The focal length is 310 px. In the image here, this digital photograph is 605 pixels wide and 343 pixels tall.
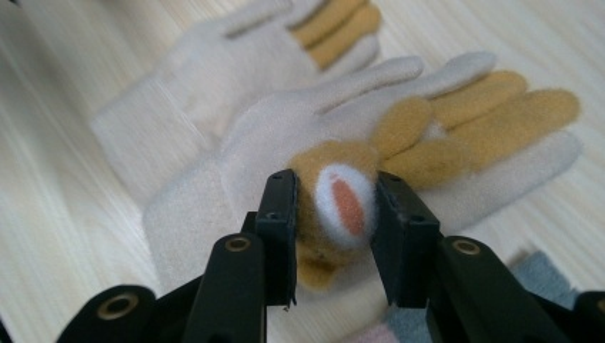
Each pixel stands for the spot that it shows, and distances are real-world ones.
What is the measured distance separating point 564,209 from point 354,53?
16.6 cm

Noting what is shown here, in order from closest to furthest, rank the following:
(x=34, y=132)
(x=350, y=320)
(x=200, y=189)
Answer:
(x=200, y=189)
(x=350, y=320)
(x=34, y=132)

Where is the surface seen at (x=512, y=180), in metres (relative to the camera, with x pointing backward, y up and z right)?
(-0.096, -0.003, 0.066)

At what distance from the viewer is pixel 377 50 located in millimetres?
218

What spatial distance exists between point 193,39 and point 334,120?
13.9 cm

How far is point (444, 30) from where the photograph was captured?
0.726ft

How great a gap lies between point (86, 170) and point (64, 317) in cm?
8.9

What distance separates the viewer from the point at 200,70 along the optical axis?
0.186 metres

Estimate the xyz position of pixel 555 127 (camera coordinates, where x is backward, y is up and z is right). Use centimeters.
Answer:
(-10.0, 1.4, 8.2)

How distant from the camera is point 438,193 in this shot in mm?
92

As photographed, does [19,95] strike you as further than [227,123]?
Yes

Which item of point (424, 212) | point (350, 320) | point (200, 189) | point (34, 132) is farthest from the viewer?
point (34, 132)

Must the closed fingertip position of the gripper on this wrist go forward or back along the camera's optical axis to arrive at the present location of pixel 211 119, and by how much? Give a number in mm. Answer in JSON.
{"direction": "forward", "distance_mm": 74}

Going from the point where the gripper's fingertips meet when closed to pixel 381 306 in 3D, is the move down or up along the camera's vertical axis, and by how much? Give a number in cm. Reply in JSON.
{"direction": "down", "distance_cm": 7.3}

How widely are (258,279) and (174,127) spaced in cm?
15.6

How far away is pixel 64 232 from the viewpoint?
0.629 feet

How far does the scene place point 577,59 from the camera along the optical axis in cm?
21.5

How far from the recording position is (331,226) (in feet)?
0.251

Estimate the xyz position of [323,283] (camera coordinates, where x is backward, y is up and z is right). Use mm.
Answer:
(-83, -30, 6)

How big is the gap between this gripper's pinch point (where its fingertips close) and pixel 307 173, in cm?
3.2

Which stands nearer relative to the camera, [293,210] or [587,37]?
[293,210]

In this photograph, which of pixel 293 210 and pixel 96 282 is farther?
pixel 96 282

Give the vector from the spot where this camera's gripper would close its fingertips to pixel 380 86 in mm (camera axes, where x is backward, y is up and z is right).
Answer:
(-11, 40, 22)

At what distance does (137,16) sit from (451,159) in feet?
0.788

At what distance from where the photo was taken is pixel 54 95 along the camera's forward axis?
21.2cm

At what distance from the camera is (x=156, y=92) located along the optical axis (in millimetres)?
190

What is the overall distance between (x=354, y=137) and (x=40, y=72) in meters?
0.241
